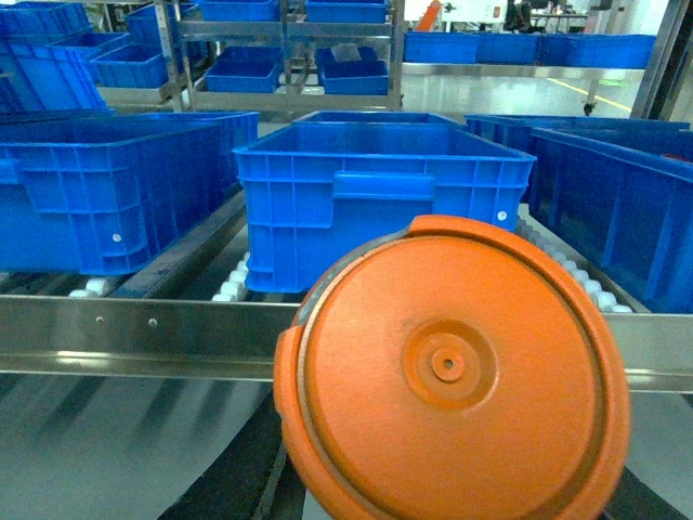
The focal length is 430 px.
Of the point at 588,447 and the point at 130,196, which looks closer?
the point at 588,447

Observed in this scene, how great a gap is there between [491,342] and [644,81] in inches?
52.27

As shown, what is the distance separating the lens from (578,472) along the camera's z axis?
62 mm

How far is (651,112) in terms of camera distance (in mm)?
1066

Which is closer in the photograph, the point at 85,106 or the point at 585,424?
the point at 585,424

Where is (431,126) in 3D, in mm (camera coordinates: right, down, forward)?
(150, -281, 849)

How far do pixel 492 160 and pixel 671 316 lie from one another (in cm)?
24.1

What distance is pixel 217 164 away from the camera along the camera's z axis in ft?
2.828

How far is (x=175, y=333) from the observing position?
1.534 feet

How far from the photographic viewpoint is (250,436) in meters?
0.069

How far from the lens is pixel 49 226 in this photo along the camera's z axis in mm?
520

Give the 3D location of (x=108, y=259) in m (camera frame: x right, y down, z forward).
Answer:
(-0.306, -0.012, 0.536)

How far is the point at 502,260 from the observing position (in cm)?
6.8

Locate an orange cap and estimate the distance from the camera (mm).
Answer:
(449, 375), 65 mm

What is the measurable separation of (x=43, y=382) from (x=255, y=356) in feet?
2.101

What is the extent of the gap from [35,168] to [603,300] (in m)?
0.685

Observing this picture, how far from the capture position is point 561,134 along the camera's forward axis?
0.728 meters

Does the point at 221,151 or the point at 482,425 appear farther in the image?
the point at 221,151
